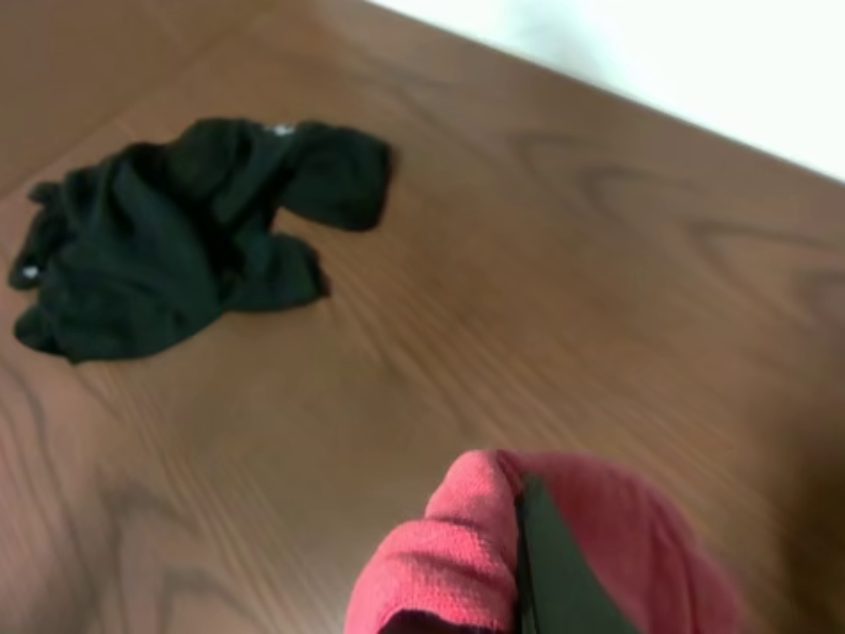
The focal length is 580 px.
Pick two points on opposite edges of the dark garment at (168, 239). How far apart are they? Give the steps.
Actual size ≈ 41.5 cm
Edges: (19, 288), (388, 168)
Size in the image = sqrt((388 - 19)^2 + (288 - 168)^2) = 388 px
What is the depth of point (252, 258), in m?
0.532
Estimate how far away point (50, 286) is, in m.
0.547
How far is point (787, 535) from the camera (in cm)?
34.5
